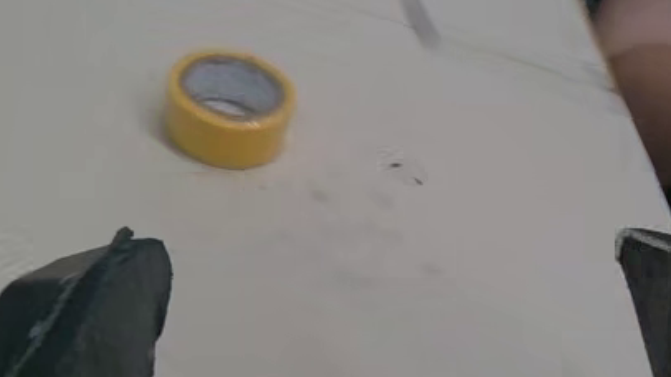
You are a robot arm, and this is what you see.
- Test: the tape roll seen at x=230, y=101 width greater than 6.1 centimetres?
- No
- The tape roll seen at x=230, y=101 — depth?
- 24.3 centimetres
